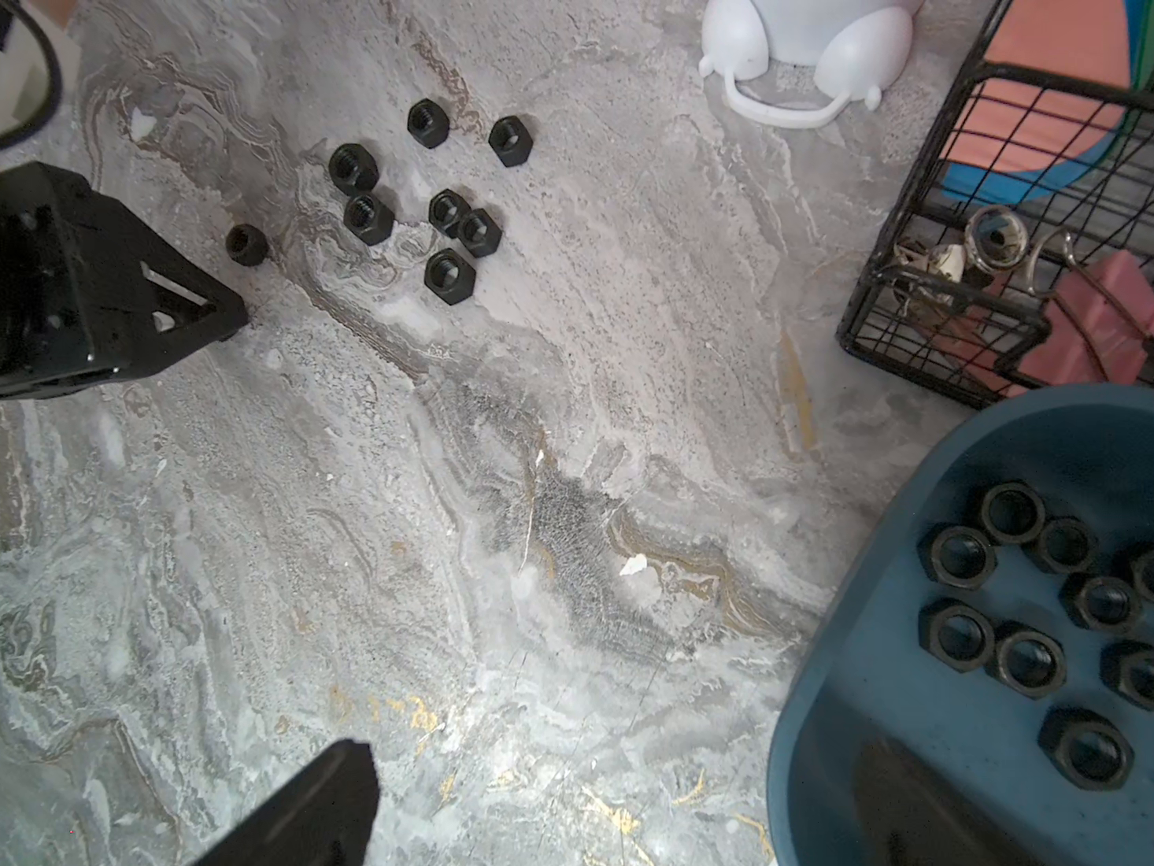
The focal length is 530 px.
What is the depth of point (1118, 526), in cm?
18.6
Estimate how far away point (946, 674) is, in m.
0.194
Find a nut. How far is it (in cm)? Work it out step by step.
Location: (1087, 749)
Endpoints: (1061, 773), (1111, 723)
Span in pixels = √((1111 − 1061)² + (773 − 723)²) = 71 px
Real span ≈ 2.2 cm
Distance = focal length × real span ÷ span in pixels = 530 × 2.2 ÷ 71 = 16.4 cm
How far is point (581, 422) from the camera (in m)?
0.239
